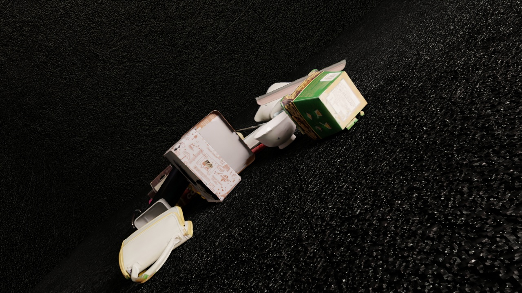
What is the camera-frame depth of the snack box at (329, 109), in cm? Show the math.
Edges: (297, 127), (353, 82)
Physical size parallel to the image plane ≈ 13.8 cm
Apparent size = √((353 - 297)² + (127 - 82)²) = 72 px
Focal length ≈ 370 px
Distance from the camera = focal length · physical size / apparent size = 370 · 13.8 / 72 = 70.9 cm
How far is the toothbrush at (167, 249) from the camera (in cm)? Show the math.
Edges: (133, 278), (190, 221)
Physical size parallel to the image plane ≈ 18.9 cm
Apparent size = √((190 - 133)² + (278 - 221)²) = 81 px
Distance from the camera = focal length · physical size / apparent size = 370 · 18.9 / 81 = 86.3 cm
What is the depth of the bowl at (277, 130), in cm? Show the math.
Edges: (255, 139), (287, 115)
Physical size parallel to the image plane ≈ 10.0 cm
Apparent size = √((287 - 255)² + (139 - 115)²) = 40 px
Distance from the camera = focal length · physical size / apparent size = 370 · 10.0 / 40 = 92.5 cm
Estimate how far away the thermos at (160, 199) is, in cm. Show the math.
Edges: (180, 172), (137, 229)
Physical size parallel to the image plane ≈ 21.0 cm
Apparent size = √((180 - 137)² + (229 - 172)²) = 71 px
Distance from the camera = focal length · physical size / apparent size = 370 · 21.0 / 71 = 109.4 cm
